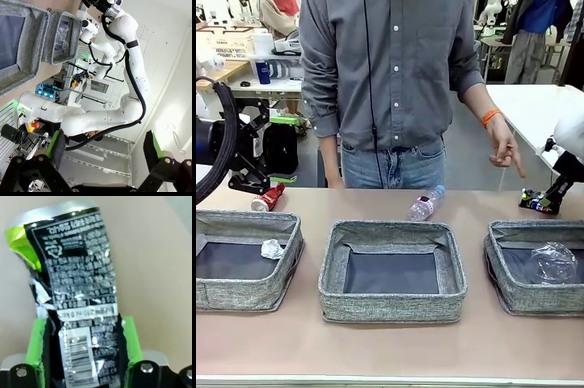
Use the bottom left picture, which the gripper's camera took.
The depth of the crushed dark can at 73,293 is 13.9cm.
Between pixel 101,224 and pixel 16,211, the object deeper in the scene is pixel 16,211.
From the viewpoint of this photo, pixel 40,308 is 14.2cm away.
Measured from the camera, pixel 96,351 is 14.4cm away.
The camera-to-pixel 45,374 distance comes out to 12.1cm.
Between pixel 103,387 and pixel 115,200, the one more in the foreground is pixel 103,387.
